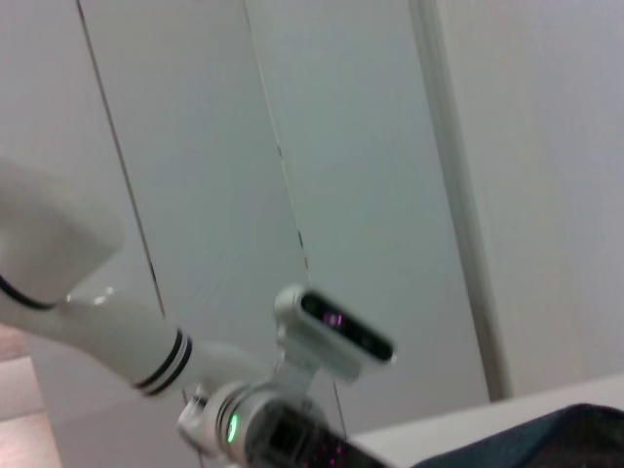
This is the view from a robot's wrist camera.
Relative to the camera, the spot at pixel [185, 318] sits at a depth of 1.35 m.
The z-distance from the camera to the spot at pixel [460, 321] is 1.37 m.
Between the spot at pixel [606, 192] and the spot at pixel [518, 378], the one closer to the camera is the spot at pixel [606, 192].
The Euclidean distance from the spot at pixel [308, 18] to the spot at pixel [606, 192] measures 0.76 m.
